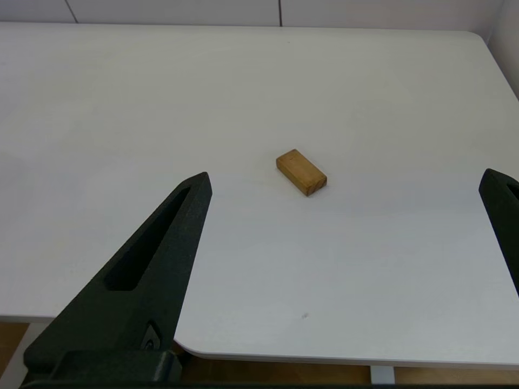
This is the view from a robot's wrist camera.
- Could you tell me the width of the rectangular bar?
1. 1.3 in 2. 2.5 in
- 1
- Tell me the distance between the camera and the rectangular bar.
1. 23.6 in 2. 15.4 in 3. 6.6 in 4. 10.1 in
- 2
